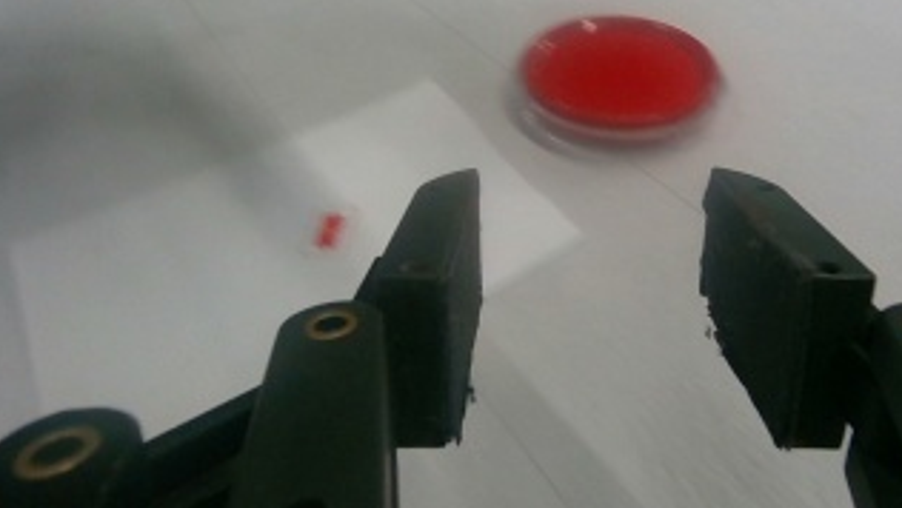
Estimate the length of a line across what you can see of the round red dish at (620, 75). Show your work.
Physical span ~ 7.3 cm
Edge pixels: (523, 75), (717, 75)
Apparent span = 717 - 523 = 194 px
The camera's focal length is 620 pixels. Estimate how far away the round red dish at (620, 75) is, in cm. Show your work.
Distance from the camera = focal length * physical span / apparent span = 620 * 7.3 / 194 = 23.3 cm
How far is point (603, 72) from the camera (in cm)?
23.9
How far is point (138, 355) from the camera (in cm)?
16.4
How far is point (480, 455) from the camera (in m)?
0.14
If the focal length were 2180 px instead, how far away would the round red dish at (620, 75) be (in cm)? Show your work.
Distance from the camera = focal length * physical span / apparent span = 2180 * 7.3 / 194 = 82.0 cm
